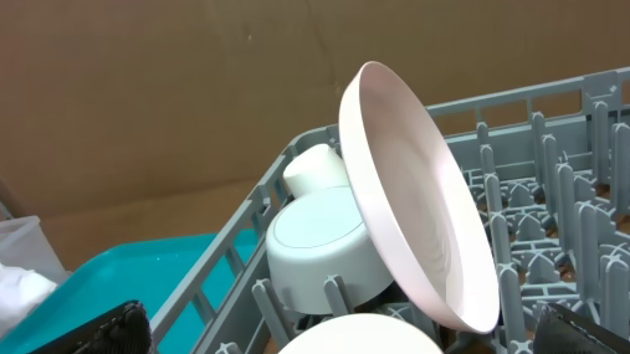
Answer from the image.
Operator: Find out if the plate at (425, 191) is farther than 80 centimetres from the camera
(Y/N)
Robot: N
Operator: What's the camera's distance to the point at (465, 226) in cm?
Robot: 31.7 centimetres
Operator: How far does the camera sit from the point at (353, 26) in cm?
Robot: 54.9 centimetres
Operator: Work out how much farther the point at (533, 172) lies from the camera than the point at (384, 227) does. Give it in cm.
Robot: 24.1 centimetres
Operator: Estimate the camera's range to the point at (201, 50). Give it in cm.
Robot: 62.5 centimetres
